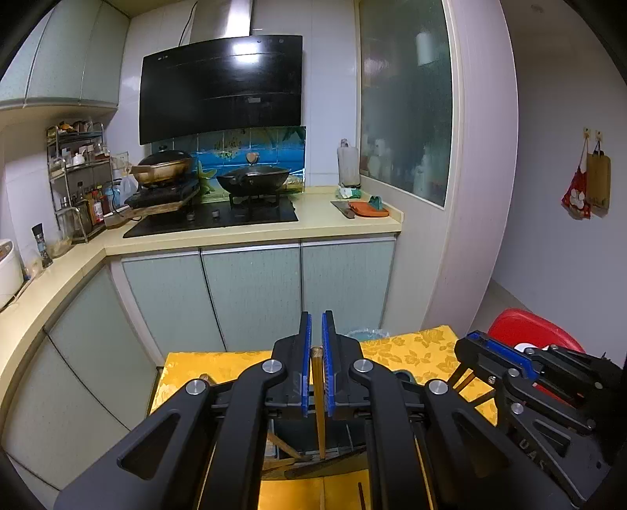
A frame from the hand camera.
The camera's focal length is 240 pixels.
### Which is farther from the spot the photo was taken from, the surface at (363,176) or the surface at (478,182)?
Looking at the surface at (363,176) and the surface at (478,182), the one further back is the surface at (363,176).

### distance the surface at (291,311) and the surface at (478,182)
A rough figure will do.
Measured point to point, the surface at (291,311) and the surface at (478,182) are 841 mm apart.

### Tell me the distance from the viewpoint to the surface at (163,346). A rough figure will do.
From the viewpoint of this photo, the surface at (163,346) is 961 mm away.

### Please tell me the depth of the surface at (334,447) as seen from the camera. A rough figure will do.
The estimated depth of the surface at (334,447) from the camera is 215 mm.

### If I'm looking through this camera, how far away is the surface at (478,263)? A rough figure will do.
The distance from the camera to the surface at (478,263) is 711 mm.

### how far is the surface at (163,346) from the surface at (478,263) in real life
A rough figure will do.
The segment joining the surface at (478,263) and the surface at (163,346) has a length of 1397 mm.

